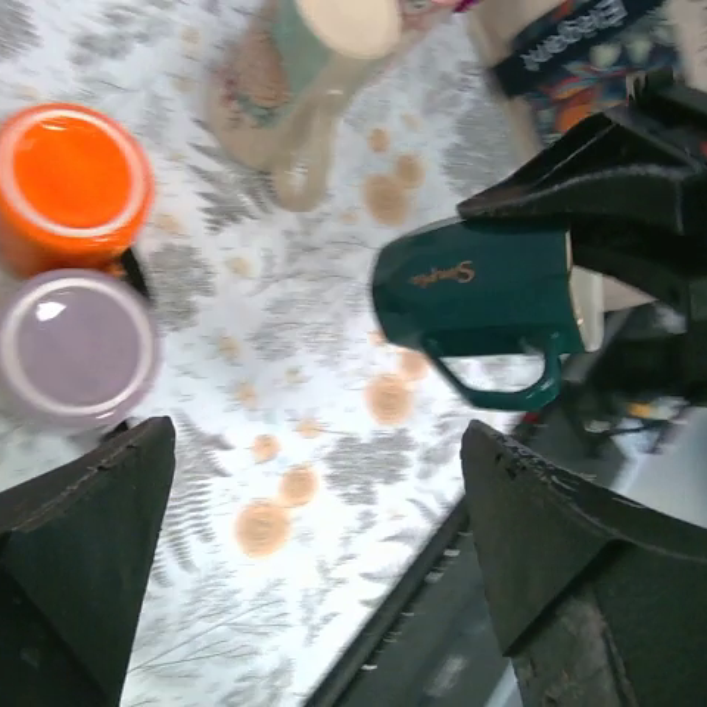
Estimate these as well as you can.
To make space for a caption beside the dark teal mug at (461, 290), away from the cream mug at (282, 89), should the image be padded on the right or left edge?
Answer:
right
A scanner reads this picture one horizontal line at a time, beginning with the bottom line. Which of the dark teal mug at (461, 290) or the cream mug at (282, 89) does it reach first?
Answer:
the dark teal mug
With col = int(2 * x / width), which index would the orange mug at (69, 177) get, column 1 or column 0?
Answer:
column 0
